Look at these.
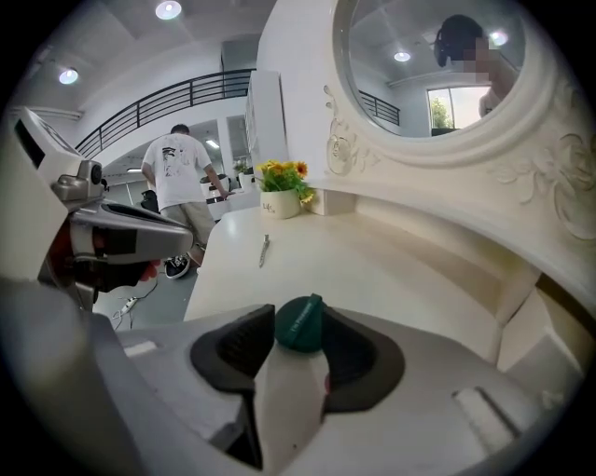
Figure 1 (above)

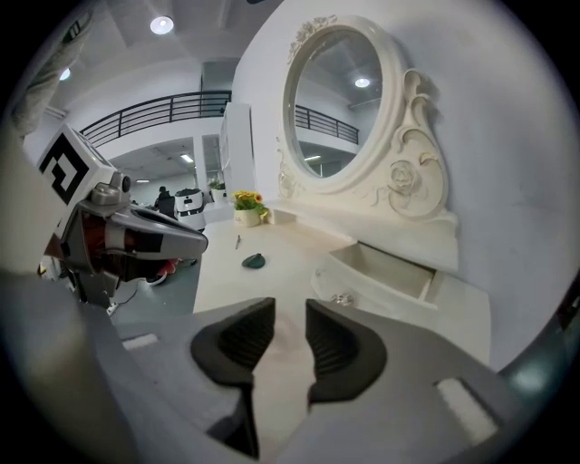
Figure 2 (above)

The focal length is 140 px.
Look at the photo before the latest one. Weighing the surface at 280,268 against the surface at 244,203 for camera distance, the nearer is the surface at 280,268.
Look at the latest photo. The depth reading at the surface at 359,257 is 247mm.
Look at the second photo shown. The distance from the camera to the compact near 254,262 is 298mm.
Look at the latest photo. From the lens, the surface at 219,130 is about 2535mm away.
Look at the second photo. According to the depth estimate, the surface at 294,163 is 526mm from the camera.
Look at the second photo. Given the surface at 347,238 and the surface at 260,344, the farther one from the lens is the surface at 347,238.
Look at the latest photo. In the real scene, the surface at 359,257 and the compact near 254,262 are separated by 221mm, point to point.
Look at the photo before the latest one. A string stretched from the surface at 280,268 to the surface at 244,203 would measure 1177mm.
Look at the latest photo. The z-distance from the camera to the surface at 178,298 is 1070mm.
